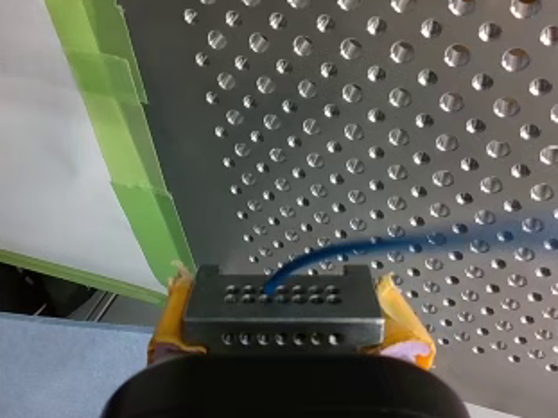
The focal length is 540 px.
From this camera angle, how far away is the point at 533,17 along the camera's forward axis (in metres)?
0.183

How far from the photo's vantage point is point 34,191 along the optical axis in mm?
394

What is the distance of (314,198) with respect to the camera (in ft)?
0.930

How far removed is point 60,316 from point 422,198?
86.1cm

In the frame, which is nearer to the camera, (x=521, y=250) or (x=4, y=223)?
(x=521, y=250)

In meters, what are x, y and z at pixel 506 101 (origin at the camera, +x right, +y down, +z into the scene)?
(0.086, -0.041, 0.208)

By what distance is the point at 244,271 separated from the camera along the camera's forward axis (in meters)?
0.359

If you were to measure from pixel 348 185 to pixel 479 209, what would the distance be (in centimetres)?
6.1

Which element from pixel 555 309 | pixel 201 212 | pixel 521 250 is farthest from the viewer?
pixel 201 212

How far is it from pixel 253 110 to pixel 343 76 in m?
0.050

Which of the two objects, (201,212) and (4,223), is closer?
(201,212)

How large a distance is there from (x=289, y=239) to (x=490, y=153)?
129 mm

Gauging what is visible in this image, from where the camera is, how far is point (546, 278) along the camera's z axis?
0.263 m

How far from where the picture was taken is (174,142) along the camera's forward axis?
0.964ft

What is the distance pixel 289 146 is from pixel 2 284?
74.0cm

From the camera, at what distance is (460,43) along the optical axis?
7.83 inches

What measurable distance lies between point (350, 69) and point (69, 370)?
40.3cm

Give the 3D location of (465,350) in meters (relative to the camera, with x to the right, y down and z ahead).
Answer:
(0.114, 0.086, 0.329)

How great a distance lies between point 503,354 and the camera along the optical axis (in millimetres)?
318

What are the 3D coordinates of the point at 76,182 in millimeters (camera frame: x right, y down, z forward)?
(-136, -18, 362)

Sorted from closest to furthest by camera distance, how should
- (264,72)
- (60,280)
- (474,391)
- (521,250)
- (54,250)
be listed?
(264,72)
(521,250)
(474,391)
(54,250)
(60,280)

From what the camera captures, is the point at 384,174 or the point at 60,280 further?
the point at 60,280

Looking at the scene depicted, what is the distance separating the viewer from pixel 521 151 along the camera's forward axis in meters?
0.220
